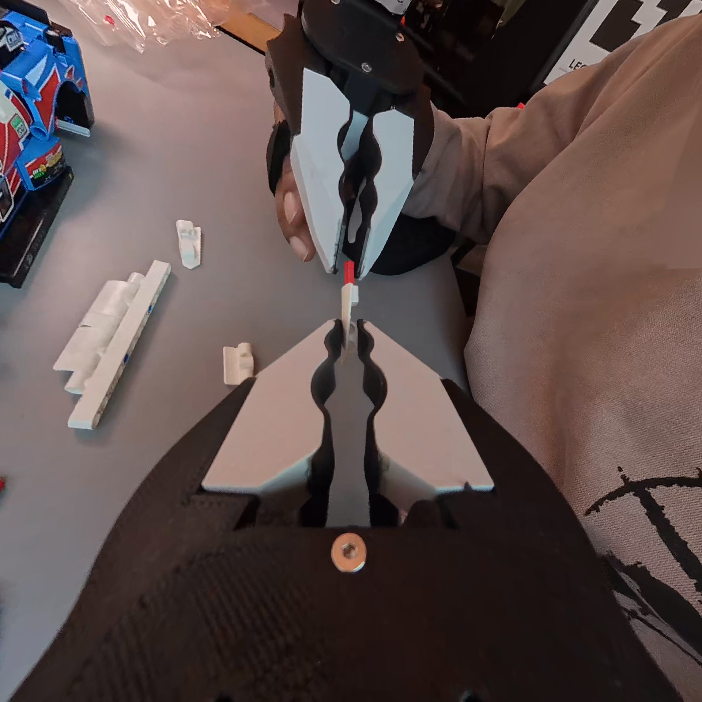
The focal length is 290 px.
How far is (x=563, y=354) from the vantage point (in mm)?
193

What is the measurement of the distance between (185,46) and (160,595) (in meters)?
0.530

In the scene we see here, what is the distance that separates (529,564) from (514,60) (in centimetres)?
136.8

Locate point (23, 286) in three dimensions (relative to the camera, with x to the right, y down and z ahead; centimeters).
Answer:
(-16.2, -3.2, 14.6)

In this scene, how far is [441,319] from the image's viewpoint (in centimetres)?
28.1

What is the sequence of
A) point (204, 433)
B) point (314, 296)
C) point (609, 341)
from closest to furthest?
point (204, 433) → point (609, 341) → point (314, 296)

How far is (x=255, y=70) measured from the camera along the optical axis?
0.399 m

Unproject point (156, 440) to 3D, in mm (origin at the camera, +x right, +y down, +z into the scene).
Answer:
(-90, 41, 135)

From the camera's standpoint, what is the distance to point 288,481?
0.066m

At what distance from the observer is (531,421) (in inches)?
7.78

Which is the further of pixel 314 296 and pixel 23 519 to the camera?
pixel 314 296

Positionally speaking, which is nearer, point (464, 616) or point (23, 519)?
point (464, 616)

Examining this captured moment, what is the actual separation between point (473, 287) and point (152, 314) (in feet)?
1.041

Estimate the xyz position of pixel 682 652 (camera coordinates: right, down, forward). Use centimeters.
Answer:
(16.0, 14.5, 14.2)

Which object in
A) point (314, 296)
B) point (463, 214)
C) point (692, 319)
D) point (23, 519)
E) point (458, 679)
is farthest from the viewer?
point (463, 214)

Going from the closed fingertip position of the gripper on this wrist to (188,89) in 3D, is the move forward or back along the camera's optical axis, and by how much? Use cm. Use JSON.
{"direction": "forward", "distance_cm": 15.2}

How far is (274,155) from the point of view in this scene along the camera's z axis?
6.62 inches

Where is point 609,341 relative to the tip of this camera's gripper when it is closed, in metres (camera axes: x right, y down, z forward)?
(0.152, 0.009, 0.021)

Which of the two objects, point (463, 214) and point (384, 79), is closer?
point (384, 79)

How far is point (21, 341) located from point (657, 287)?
32.2cm

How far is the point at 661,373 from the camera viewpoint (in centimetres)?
15.3

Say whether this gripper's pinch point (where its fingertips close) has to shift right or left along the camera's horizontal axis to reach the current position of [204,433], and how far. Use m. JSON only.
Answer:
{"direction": "left", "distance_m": 0.038}

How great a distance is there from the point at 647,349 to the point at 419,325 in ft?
0.472

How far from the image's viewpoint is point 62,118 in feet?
0.683

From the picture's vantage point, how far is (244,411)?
0.083 meters

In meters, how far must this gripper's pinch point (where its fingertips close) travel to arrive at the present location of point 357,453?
0.078

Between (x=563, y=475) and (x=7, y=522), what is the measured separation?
0.261 m
